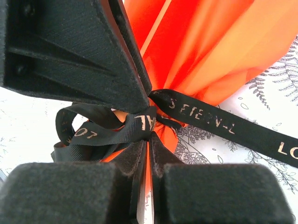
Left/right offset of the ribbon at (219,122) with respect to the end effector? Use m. right: 0.066
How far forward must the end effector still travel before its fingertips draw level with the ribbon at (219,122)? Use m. 0.021
